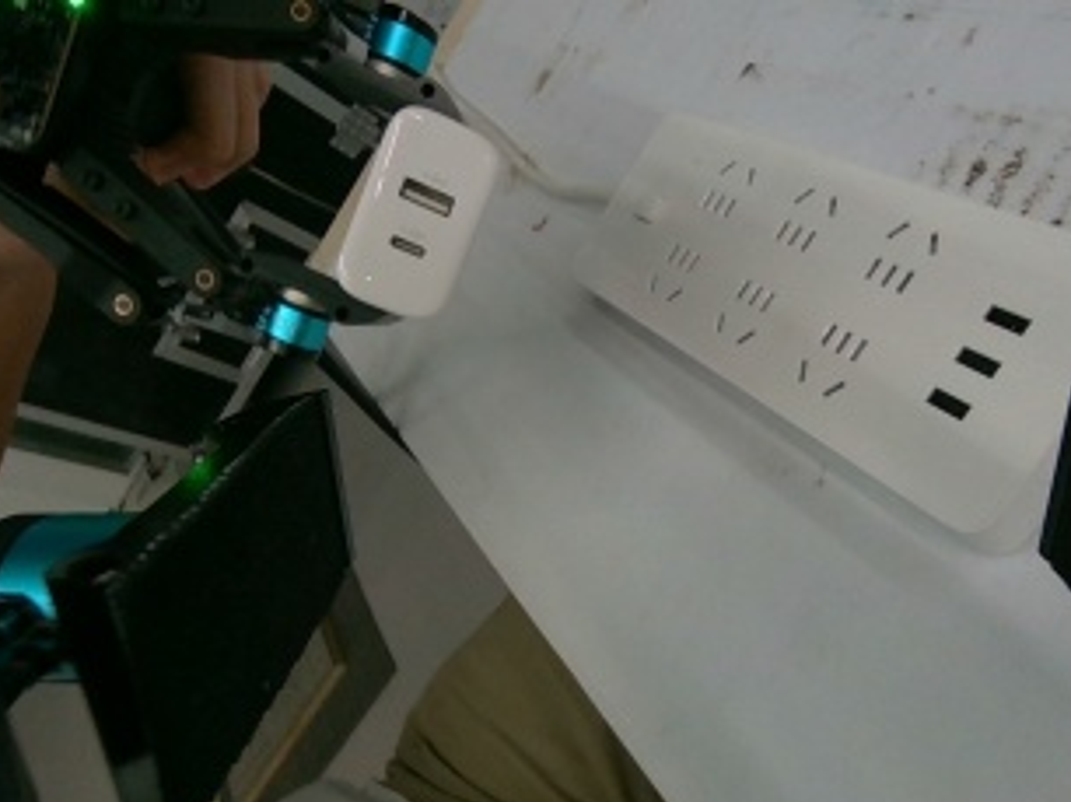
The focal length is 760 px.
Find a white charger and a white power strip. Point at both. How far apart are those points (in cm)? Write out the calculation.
White charger: pixel (393, 243), depth ≈ 18.0 cm
White power strip: pixel (911, 316), depth ≈ 23.0 cm
Gap across the image ≈ 14.2 cm
Depth gap = 23.0 - 18.0 = 5.0 cm
Total distance = sqrt(gap across the image^2 + depth gap^2) = sqrt(14.2^2 + 5.0^2) = 15.1 cm
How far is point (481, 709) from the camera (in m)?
0.484
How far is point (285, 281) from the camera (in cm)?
19.1
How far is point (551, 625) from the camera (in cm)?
32.2
